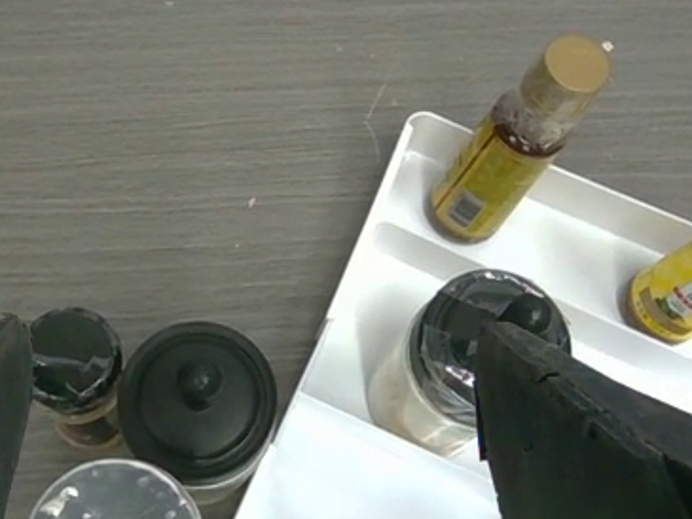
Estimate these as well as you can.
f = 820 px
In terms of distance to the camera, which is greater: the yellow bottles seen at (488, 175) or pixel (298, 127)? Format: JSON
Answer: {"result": "pixel (298, 127)"}
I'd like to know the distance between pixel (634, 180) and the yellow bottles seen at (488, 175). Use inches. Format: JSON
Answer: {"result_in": 5.9}
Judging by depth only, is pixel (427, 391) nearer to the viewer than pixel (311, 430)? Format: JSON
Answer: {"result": true}
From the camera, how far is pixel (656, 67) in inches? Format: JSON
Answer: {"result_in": 21.7}
